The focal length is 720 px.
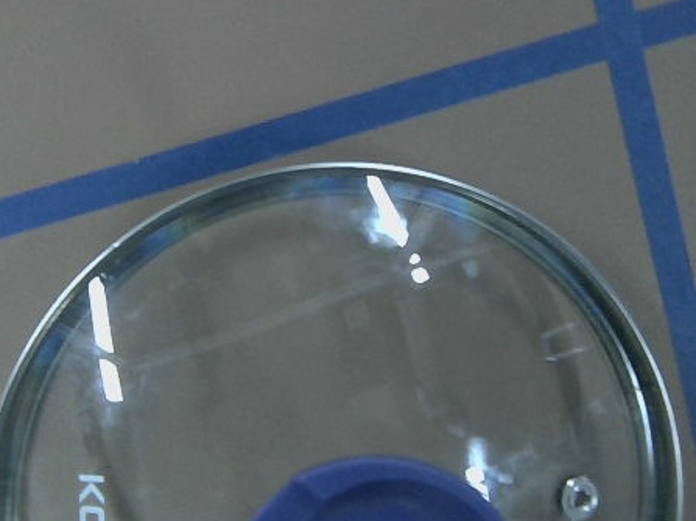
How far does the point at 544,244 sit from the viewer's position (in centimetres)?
20.3

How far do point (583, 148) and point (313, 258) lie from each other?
80mm

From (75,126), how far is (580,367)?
15.5 cm

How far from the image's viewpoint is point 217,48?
0.618 feet

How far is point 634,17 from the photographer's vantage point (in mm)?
197

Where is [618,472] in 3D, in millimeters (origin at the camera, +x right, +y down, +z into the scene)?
(77, 61, 214)

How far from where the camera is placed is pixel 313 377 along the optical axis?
20.5 cm

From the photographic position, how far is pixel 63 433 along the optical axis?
0.647 ft

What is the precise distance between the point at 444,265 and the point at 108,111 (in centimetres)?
10.1

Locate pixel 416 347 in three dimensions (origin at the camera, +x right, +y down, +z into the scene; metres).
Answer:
(0.019, 0.024, 0.206)

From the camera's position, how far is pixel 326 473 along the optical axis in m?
0.14

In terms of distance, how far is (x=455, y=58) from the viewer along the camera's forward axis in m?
0.20

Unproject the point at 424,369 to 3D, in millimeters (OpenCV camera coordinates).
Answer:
(21, 31, 207)

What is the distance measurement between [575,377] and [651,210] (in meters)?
0.05

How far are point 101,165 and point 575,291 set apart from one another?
0.443 feet

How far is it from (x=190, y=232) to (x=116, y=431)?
60mm

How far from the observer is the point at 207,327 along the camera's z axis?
0.20 metres

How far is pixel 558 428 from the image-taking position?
212mm
